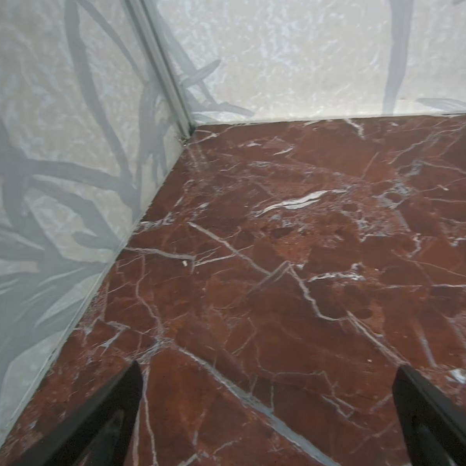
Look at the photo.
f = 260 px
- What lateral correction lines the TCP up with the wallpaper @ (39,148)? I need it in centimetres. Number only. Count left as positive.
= 26.2
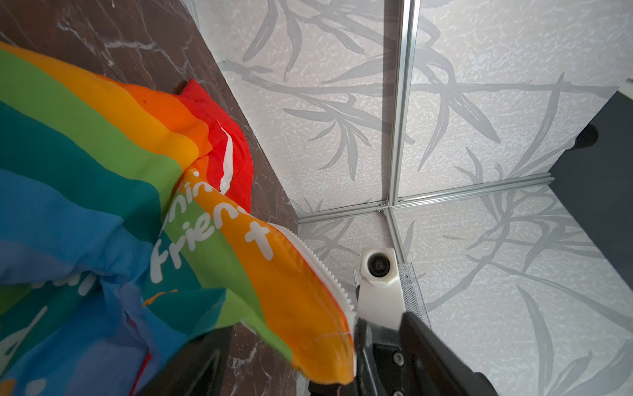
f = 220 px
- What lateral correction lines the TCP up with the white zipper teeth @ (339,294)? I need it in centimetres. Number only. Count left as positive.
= -1.4
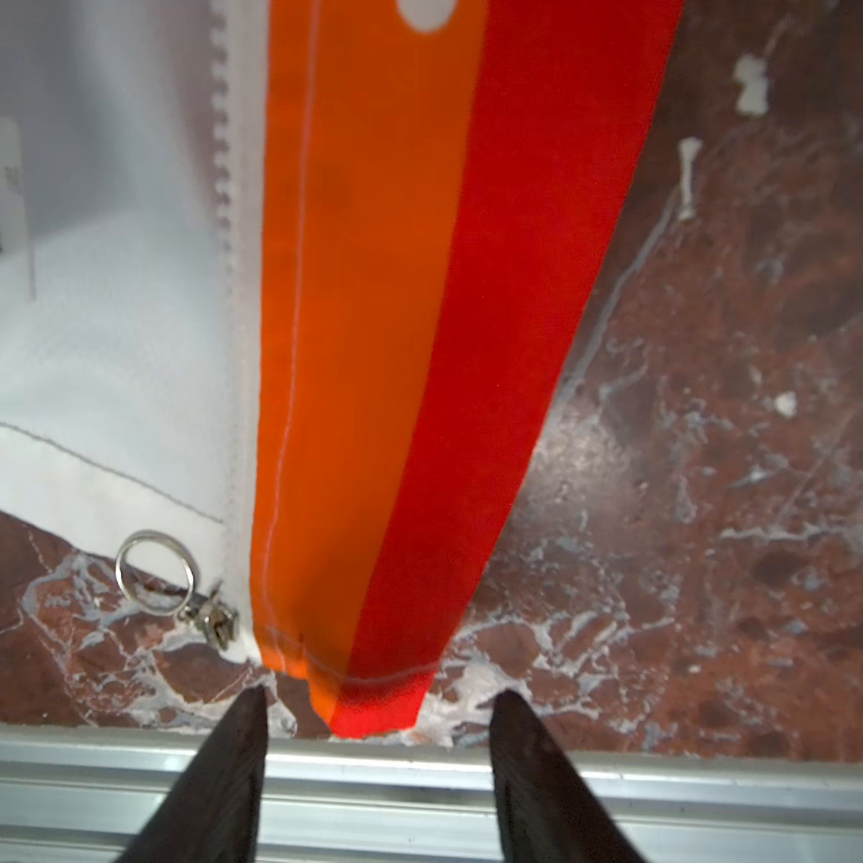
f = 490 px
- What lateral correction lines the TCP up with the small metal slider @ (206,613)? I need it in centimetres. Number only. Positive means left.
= 4.2
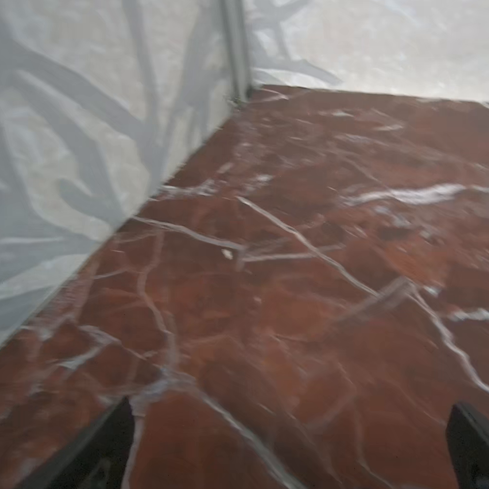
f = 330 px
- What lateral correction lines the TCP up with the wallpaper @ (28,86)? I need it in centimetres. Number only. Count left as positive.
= 19.2
